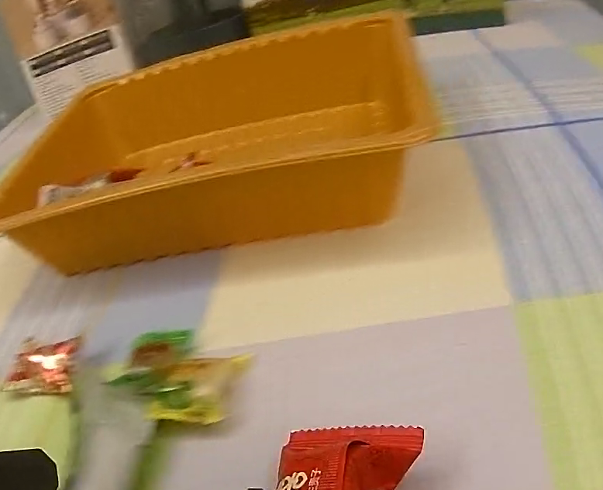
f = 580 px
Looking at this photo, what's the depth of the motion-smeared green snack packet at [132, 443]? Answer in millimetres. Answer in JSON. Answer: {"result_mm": 227}
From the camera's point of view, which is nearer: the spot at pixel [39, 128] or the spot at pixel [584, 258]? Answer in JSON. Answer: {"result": "spot at pixel [584, 258]"}
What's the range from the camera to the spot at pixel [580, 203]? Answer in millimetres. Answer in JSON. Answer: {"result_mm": 292}
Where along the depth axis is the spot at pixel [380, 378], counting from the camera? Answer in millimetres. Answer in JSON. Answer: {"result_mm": 226}
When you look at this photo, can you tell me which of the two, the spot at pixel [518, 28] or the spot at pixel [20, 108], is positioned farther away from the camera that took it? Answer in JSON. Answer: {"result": "spot at pixel [20, 108]"}
